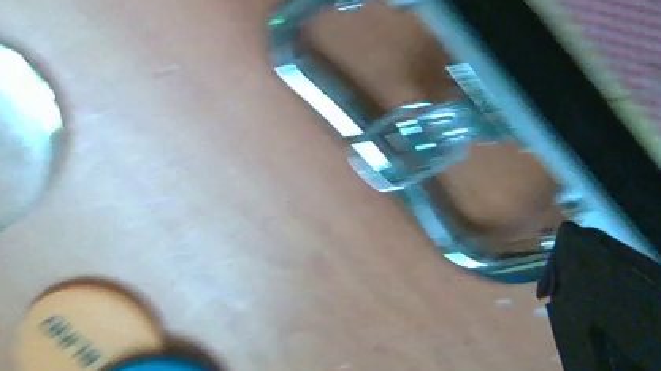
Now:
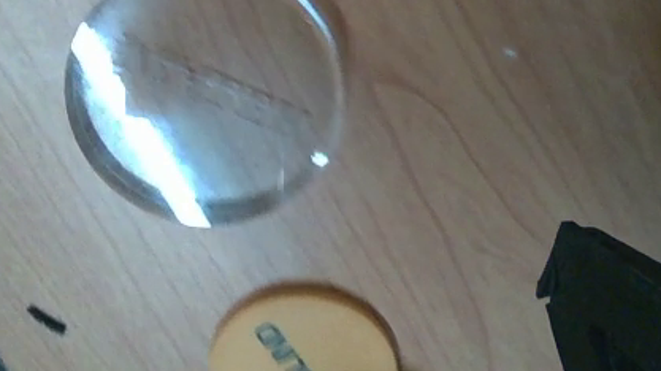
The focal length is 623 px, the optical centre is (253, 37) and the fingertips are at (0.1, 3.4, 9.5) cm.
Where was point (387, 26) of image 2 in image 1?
[82, 69]
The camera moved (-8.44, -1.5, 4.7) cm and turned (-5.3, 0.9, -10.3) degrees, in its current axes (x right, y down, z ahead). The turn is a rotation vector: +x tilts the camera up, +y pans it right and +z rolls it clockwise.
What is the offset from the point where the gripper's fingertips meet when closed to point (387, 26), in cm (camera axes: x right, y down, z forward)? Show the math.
Match in image 1: (82, 69)
Lens distortion: small
Without the rotation = (82, 69) rotated by (5.3, -0.9, 10.3) degrees = (73, -21)
Parallax in x = 73 - 387 = -314 px
Pixels from centre = 73 - 253 = -180 px
Depth = (focal length * move right - pixels from centre * move ahead) / parallax = (623 * (-8.44) - (-180) * 4.7) / (-314) = (-5258.12 - (-846)) / (-314) = -4412.12 / (-314) = 14.1 cm
Right of the camera = (x - centre x) * depth / focal length = (387 - 253) * 14.1 / 623 = 3.0 cm
Down from the camera = (y - centre y) * depth / focal length = (26 - 37) * 14.1 / 623 = -0.2 cm
From the fingertips = (right, down, depth) - fingertips = (3.0, -0.2, 14.1) - (0.1, 3.4, 9.5) = (2.9, -3.6, 4.6) cm
If I closed now, would that point be between the fingertips? no
